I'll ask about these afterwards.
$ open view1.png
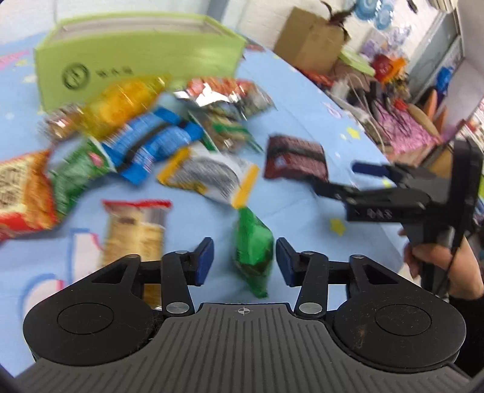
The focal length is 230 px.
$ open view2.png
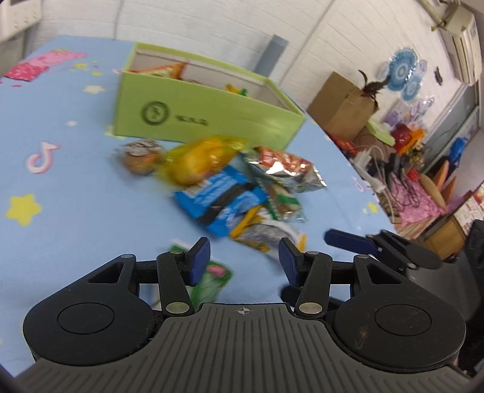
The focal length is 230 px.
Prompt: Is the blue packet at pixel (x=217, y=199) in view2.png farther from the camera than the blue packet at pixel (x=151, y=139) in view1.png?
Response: Yes.

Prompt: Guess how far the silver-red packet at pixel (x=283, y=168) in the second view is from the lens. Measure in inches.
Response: 11.4

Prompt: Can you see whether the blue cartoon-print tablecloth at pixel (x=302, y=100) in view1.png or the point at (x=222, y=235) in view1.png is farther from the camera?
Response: blue cartoon-print tablecloth at pixel (x=302, y=100) in view1.png

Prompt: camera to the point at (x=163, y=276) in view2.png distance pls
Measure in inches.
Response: 3.1

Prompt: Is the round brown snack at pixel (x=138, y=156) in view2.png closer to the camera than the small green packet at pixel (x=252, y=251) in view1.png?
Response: No.

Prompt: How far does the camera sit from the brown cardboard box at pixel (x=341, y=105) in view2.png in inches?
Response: 34.1

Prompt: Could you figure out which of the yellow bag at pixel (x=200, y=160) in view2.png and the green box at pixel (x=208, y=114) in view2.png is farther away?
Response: green box

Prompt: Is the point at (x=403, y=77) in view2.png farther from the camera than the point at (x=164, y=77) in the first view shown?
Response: Yes.

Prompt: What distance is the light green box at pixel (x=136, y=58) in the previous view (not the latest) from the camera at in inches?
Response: 8.5

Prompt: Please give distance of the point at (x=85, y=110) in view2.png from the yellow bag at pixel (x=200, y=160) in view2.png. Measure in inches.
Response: 8.4

